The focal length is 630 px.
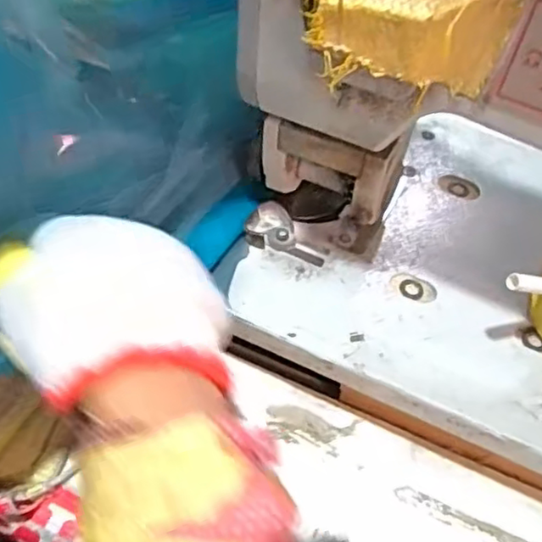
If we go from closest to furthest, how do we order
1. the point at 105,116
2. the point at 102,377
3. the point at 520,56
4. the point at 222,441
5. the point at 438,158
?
the point at 222,441 < the point at 102,377 < the point at 520,56 < the point at 105,116 < the point at 438,158

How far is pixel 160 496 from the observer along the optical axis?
19.1cm

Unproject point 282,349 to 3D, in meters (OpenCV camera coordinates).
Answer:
(0.006, 0.045, 0.354)

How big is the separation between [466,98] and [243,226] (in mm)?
160

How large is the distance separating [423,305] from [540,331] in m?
0.067

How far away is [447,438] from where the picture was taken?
0.372m

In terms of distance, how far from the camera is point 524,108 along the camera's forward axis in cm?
26.4

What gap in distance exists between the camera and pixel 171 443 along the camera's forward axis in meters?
0.193

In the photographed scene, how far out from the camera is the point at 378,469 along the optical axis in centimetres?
35.6

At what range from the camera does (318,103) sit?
316 mm

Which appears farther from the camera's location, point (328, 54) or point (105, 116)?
point (105, 116)

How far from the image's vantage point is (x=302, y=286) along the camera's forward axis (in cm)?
37.0

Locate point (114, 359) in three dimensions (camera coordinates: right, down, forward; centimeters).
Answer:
(-5.5, 3.1, 22.0)

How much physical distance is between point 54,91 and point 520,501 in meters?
0.345

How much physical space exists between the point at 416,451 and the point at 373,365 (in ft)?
0.225

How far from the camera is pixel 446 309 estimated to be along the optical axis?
1.207 feet

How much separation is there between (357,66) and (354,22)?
1.8 centimetres

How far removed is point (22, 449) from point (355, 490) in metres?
0.184

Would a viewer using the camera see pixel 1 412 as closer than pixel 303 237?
Yes

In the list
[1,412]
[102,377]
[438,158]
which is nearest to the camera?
[102,377]

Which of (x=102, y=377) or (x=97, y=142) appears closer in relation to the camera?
(x=102, y=377)

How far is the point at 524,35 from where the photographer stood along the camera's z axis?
0.804 ft

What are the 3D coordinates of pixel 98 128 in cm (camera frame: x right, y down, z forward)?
(-9.9, -8.1, 36.8)
